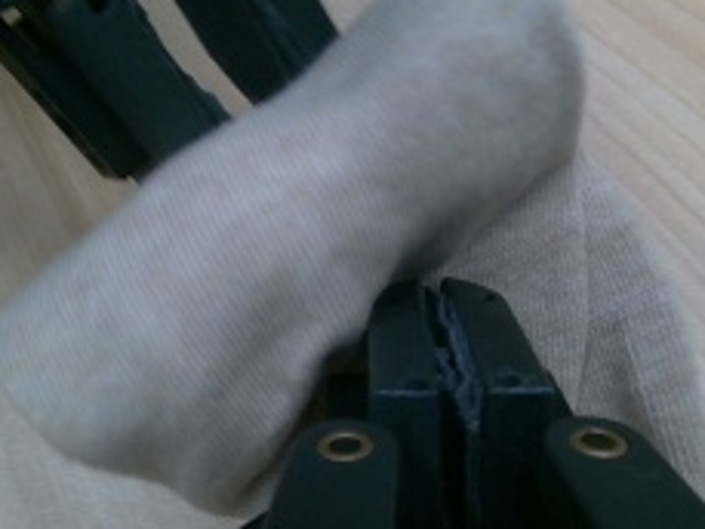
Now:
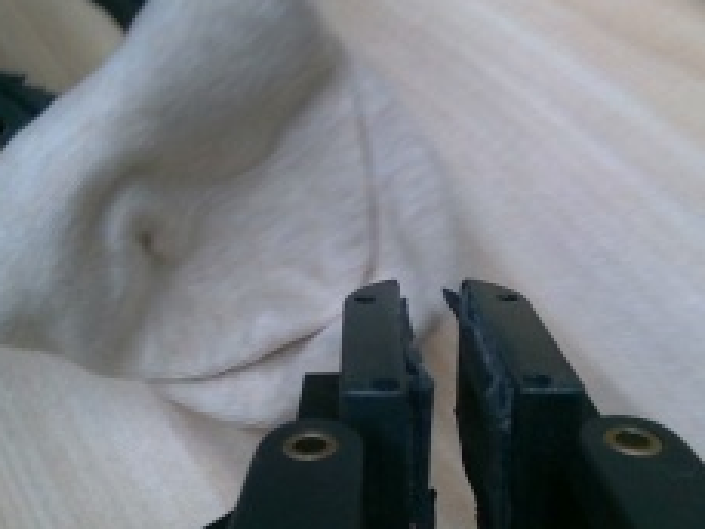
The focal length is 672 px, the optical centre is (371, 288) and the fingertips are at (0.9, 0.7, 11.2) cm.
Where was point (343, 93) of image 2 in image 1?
[574, 196]
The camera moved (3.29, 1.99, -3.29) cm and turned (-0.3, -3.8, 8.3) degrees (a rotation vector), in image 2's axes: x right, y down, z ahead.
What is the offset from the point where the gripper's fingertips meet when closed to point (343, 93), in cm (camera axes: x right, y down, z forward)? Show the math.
In image 1: (574, 196)
Lens distortion: small
Without the rotation = (574, 196) rotated by (0.3, 3.8, -8.3) degrees = (608, 158)
Shift in x = 608 - 343 = 265 px
Pixels from centre = 608 - 371 = 237 px
Depth = (focal length × move right - pixels from centre × move ahead) / shift = (672 × 3.29 - 237 × (-3.29)) / 265 = (2210.88 - (-779.73)) / 265 = 2990.61 / 265 = 11.3 cm
Right of the camera = (x - centre x) × depth / focal length = (343 - 371) × 11.3 / 672 = -0.5 cm
Down from the camera = (y - centre y) × depth / focal length = (93 - 288) × 11.3 / 672 = -3.3 cm
Offset = (right, down, depth) - fingertips = (-0.5, -3.3, 11.3) - (0.9, 0.7, 11.2) = (-1.4, -4.0, 0.1) cm
Between the fingers? no
